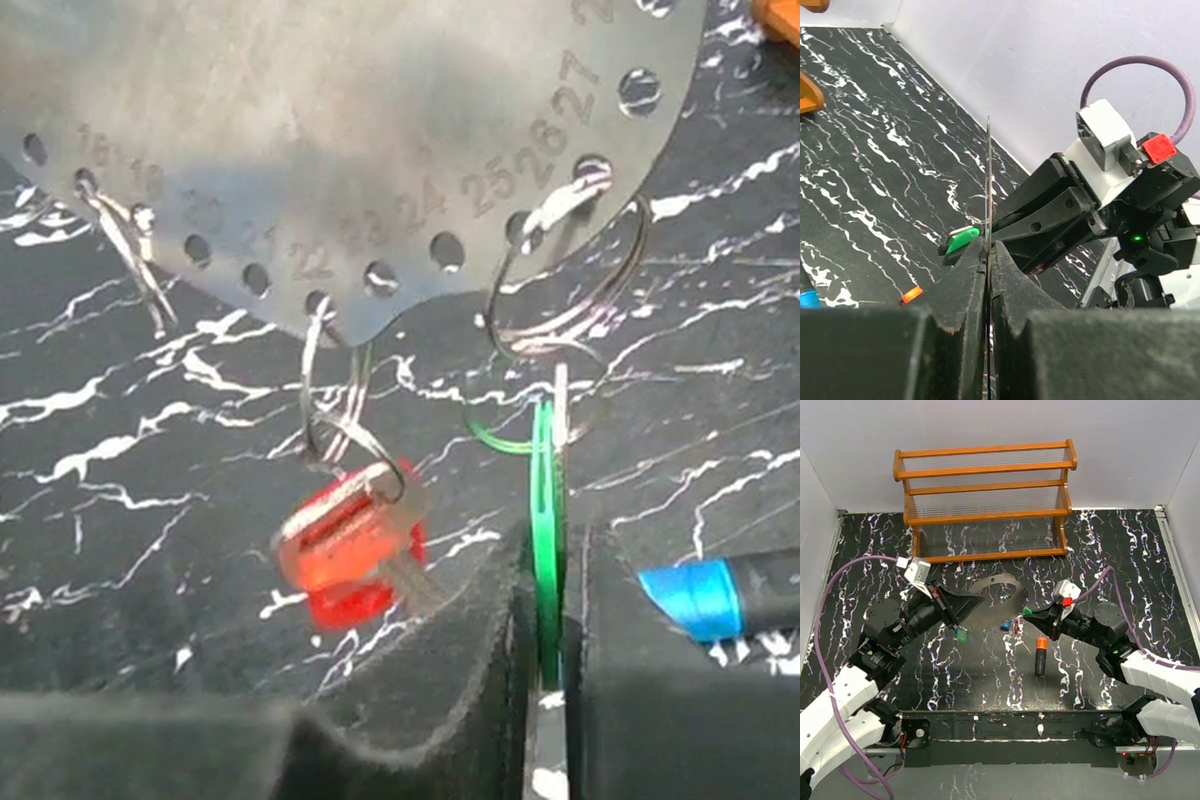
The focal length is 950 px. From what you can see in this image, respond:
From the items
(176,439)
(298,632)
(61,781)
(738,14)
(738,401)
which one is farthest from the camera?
(738,14)

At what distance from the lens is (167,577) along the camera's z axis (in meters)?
0.34

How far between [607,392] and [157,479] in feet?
0.56

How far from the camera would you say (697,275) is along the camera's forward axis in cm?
39.5

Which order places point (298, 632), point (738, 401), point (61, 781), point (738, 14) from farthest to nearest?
point (738, 14), point (738, 401), point (298, 632), point (61, 781)

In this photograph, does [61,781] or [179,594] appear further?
[179,594]

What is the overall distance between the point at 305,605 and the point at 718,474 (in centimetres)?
15.2

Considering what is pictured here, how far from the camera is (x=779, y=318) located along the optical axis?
372 mm

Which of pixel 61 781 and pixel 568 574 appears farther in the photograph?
pixel 568 574

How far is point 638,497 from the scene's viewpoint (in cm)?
33.1

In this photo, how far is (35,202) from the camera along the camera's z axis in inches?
19.22

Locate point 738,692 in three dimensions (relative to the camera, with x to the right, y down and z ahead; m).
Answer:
(0.012, 0.010, 0.032)

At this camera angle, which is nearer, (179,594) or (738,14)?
(179,594)

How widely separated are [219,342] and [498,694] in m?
0.34

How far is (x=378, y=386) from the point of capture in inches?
15.15

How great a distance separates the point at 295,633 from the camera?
32.3cm

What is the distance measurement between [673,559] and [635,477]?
0.120 ft

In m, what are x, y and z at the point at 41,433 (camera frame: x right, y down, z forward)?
(-0.133, 0.013, 0.396)

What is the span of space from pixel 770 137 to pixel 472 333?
7.51 inches

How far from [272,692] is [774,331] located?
0.23 m

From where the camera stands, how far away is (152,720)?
35 mm

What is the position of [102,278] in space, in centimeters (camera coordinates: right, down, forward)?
(-12.5, -5.2, 44.9)

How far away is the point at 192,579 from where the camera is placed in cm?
34.3
